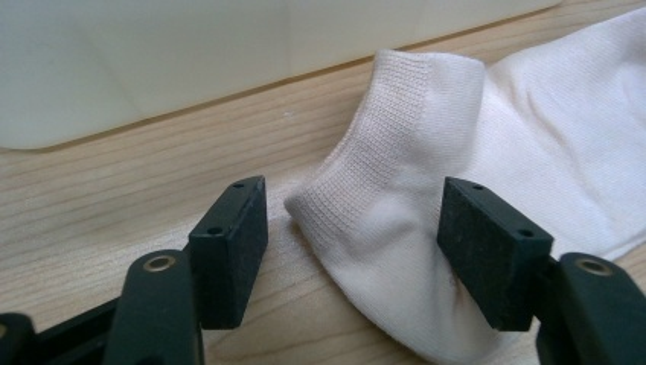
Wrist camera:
1. depth check: the sock at x=395, y=206 vs the spot at pixel x=558, y=49, which is farther
The spot at pixel x=558, y=49.
2. depth check: the spot at pixel x=374, y=254 vs the spot at pixel x=188, y=257, which is farther
The spot at pixel x=374, y=254.
3. depth check: the spot at pixel x=591, y=148 vs the spot at pixel x=31, y=294, which is farther
The spot at pixel x=591, y=148.
4. depth check: the spot at pixel x=416, y=289 vs the spot at pixel x=276, y=152, which is farther
The spot at pixel x=276, y=152.
5. Not the pixel distance, the real one: how far is the spot at pixel x=591, y=148 from the spot at pixel x=276, y=152? Roughly is fine.
Approx. 124 millimeters.
6. What's the length of the vector from the spot at pixel x=416, y=289 to the sock at x=395, y=206? Roughly is fine.
Approx. 25 millimeters.
